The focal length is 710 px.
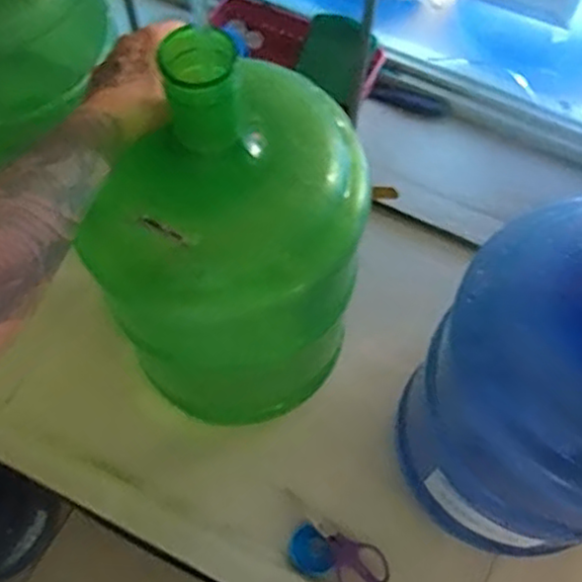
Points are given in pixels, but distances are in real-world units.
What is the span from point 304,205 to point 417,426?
0.303 metres

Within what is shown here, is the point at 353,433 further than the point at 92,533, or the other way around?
the point at 92,533

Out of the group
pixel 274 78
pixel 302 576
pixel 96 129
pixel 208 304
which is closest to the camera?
pixel 96 129

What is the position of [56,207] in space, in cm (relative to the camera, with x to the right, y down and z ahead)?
(-13.9, -5.0, 42.2)

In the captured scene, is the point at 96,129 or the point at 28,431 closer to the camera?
the point at 96,129

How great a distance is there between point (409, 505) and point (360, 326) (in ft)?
0.707

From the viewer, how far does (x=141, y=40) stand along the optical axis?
1.800 ft

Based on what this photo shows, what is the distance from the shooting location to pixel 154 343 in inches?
24.22

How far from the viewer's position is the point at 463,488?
65.8cm

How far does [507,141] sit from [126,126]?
68.3cm

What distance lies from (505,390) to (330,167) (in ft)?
0.736

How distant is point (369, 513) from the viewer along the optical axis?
2.637 feet

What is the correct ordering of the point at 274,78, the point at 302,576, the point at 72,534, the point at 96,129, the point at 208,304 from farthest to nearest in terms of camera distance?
the point at 72,534, the point at 302,576, the point at 274,78, the point at 208,304, the point at 96,129

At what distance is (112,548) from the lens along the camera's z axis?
134.4 centimetres

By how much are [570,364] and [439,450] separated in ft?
0.603

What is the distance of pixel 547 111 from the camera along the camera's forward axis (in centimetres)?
100.1

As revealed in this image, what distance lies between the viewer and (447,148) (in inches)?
41.70

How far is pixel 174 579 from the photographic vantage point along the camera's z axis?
132.4cm

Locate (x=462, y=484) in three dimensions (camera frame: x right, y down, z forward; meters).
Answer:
(0.162, 0.182, 0.658)

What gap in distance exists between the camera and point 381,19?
110.3cm

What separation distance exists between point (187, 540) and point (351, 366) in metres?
0.274

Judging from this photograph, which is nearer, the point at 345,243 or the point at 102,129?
the point at 102,129

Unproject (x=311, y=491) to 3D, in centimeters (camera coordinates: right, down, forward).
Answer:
(2.4, 23.2, 81.0)
